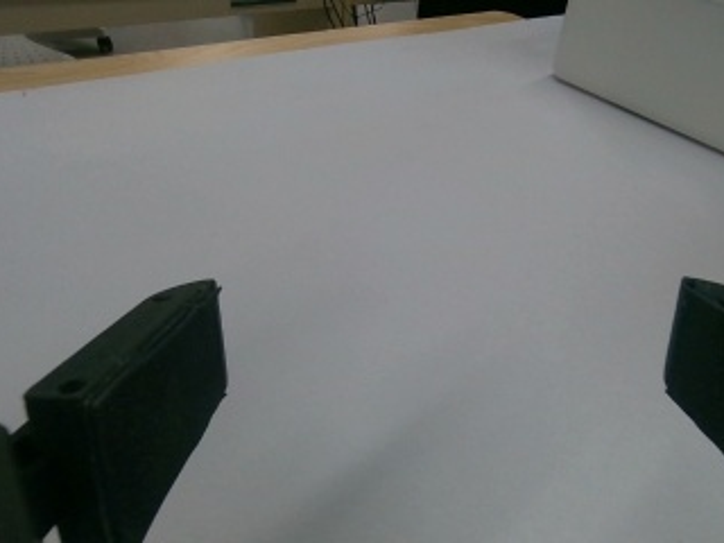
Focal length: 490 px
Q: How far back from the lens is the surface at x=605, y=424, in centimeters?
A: Along the camera's viewing axis, the surface at x=605, y=424 is 17.0 cm out.
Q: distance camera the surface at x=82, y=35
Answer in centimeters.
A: The surface at x=82, y=35 appears at a camera distance of 188.8 cm.
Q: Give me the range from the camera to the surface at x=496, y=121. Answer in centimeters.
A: Relative to the camera, the surface at x=496, y=121 sits at a depth of 35.4 cm.
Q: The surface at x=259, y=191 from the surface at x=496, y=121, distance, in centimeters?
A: The distance from the surface at x=259, y=191 to the surface at x=496, y=121 is 19.1 cm.
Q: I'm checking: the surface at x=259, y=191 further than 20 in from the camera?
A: No.
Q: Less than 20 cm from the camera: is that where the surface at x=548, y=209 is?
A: No.
